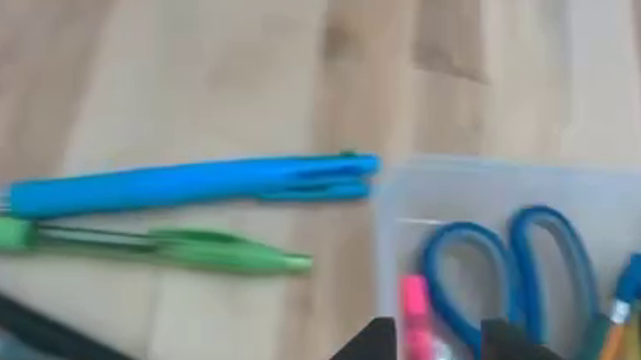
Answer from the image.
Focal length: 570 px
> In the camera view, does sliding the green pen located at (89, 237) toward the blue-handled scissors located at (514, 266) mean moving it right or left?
right
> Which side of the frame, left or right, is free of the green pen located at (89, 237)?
right
